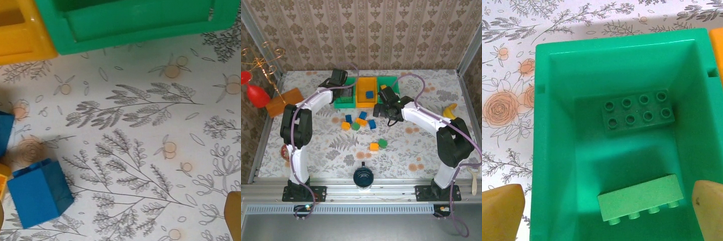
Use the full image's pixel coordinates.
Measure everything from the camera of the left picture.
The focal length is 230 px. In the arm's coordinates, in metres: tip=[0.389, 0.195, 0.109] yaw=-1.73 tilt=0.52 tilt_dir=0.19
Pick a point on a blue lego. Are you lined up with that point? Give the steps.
Blue lego: pixel (39, 192)
Where the gripper would land: (135, 167)
Gap right in the picture ~ -0.068 m
Gap up in the picture ~ -0.014 m
Picture right, in the arm's axes = (cos(yaw), sin(yaw)) = (cos(-1.73), sin(-1.73)) = (-0.159, -0.987)
Picture up, in the arm's axes = (-sin(yaw), cos(yaw)) = (0.987, -0.159)
Move = gap right * picture right + gap up * picture up = -0.068 * (-0.159, -0.987) + (-0.014) * (0.987, -0.159) = (-0.003, 0.069) m
Goal = tip + move = (0.389, 0.195) + (-0.003, 0.069) = (0.386, 0.264) m
Length of the move = sqrt((-0.003)**2 + 0.069**2) = 0.069 m
Lined up (within 0.02 m)? 0.069 >= 0.02, so no
